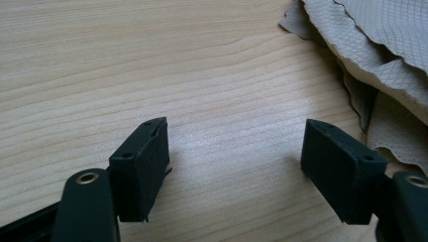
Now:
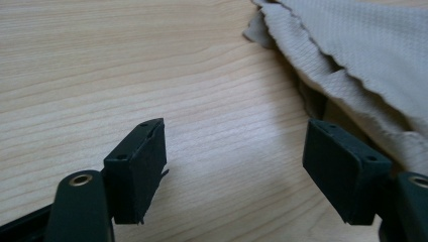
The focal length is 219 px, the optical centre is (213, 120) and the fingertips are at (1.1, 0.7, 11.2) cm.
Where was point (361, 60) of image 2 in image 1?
[421, 49]
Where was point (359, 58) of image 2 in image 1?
[419, 47]
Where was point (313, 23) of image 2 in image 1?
[359, 10]
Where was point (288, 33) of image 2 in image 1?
[330, 22]
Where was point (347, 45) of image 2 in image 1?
[402, 33]
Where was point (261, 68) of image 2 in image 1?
[300, 59]
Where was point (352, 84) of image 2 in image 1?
[411, 75]
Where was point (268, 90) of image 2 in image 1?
[307, 83]
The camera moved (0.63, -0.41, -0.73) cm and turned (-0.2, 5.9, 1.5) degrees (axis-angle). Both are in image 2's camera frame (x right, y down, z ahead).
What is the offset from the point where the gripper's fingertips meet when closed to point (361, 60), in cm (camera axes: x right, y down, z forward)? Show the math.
Match in image 1: (421, 49)
Lens distortion: small
With the camera's turn undone = (421, 49) rotated by (0.2, -5.9, -1.5) degrees = (380, 49)
Shift in x = 380 − 361 = 19 px
Pixels from centre = 380 − 213 = 167 px
Depth = (focal length × move right − pixels from centre × move ahead) / shift = (219 × 0.63 − 167 × (-0.73)) / 19 = (137.97 − (-121.91)) / 19 = 259.88 / 19 = 13.7 cm
Right of the camera = (x − centre x) × depth / focal length = (361 − 213) × 13.7 / 219 = 9.3 cm
Down from the camera = (y − centre y) × depth / focal length = (60 − 120) × 13.7 / 219 = -3.8 cm
Offset = (right, down, depth) − fingertips = (9.3, -3.8, 13.7) − (1.1, 0.7, 11.2) = (8.2, -4.5, 2.5) cm
Would the fingertips close on that exact spot? no
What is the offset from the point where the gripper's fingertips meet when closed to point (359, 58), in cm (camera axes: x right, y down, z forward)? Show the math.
Match in image 1: (419, 47)
Lens distortion: small
With the camera's turn undone = (419, 47) rotated by (0.2, -5.9, -1.5) degrees = (379, 48)
Shift in x = 379 − 359 = 20 px
Pixels from centre = 379 − 213 = 166 px
Depth = (focal length × move right − pixels from centre × move ahead) / shift = (219 × 0.63 − 166 × (-0.73)) / 20 = (137.97 − (-121.18)) / 20 = 259.15 / 20 = 13.0 cm
Right of the camera = (x − centre x) × depth / focal length = (359 − 213) × 13.0 / 219 = 8.7 cm
Down from the camera = (y − centre y) × depth / focal length = (58 − 120) × 13.0 / 219 = -3.7 cm
Offset = (right, down, depth) − fingertips = (8.7, -3.7, 13.0) − (1.1, 0.7, 11.2) = (7.6, -4.4, 1.8) cm
Would the fingertips close on that exact spot? no
